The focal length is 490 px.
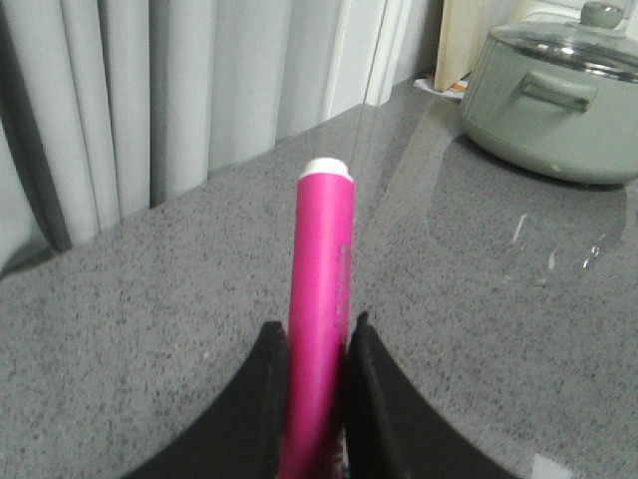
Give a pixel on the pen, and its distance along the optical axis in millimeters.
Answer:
(321, 289), 112 millimeters

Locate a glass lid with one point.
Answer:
[576, 46]

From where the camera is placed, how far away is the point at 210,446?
0.219 feet

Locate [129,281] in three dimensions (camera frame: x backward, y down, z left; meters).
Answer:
(-0.322, 0.040, 0.124)

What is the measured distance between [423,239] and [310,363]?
0.33 metres

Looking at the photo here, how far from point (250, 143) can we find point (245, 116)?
3.1cm

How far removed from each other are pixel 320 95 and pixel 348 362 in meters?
0.55

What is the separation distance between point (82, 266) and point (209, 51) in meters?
0.20

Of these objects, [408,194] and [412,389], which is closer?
[412,389]

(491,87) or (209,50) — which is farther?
(491,87)

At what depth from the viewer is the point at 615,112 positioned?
500mm

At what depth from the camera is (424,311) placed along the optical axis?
34.1 cm

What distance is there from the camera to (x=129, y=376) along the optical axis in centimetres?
26.2

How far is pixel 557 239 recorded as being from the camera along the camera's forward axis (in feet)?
1.51

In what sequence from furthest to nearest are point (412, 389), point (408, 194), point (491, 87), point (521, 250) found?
point (491, 87) → point (408, 194) → point (521, 250) → point (412, 389)

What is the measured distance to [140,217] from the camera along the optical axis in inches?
15.12

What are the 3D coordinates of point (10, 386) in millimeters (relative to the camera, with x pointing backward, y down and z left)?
(-246, 83, 153)

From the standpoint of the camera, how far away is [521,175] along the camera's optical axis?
578 mm

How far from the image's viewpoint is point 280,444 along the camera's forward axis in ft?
0.31
